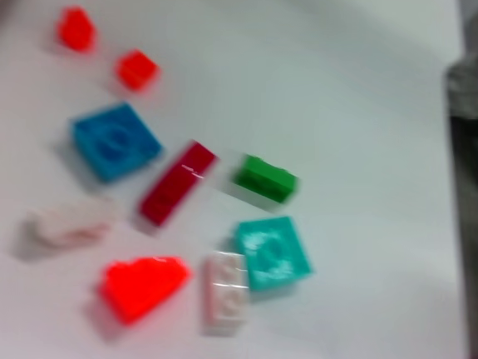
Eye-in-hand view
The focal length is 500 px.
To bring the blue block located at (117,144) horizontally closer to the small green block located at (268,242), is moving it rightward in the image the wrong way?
no
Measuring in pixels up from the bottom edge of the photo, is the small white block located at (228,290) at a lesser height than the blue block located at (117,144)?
yes
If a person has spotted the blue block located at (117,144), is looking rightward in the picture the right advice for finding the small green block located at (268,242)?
yes
